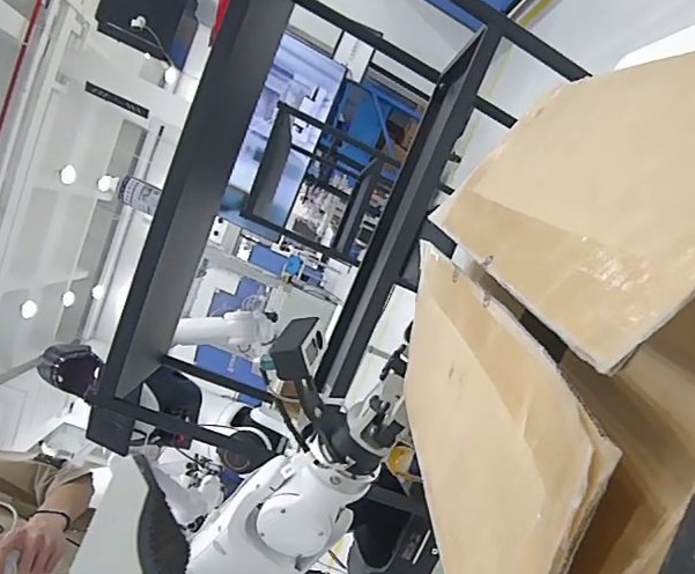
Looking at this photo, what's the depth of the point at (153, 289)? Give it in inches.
Approximately 37.0 inches.
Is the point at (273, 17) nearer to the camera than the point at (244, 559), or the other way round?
The point at (244, 559).
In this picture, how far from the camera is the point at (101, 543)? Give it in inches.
Approximately 3.9 inches.
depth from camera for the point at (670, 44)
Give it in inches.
Approximately 24.3 inches.
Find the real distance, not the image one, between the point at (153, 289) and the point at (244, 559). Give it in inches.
Approximately 19.5 inches.
